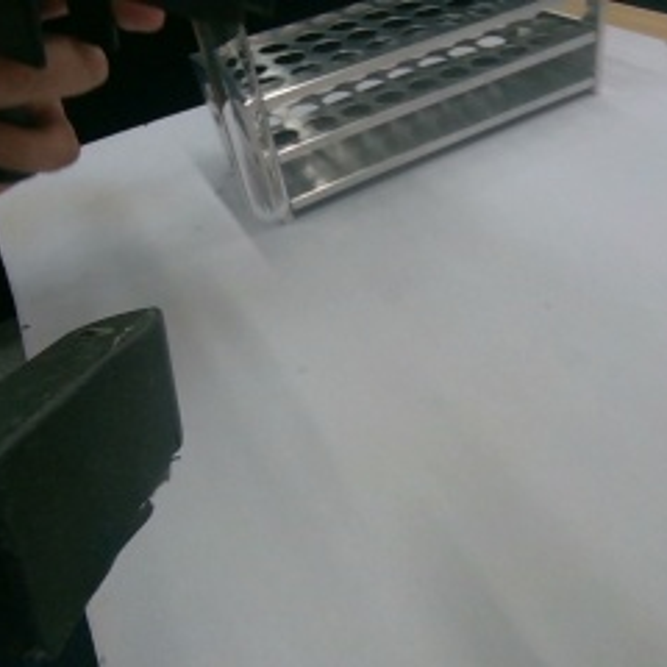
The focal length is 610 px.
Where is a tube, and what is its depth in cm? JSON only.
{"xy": [243, 123], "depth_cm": 32.2}
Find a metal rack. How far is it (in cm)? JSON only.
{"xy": [418, 84], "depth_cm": 35.7}
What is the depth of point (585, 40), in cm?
39.3
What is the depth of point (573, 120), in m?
0.398
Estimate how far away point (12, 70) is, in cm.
20.6
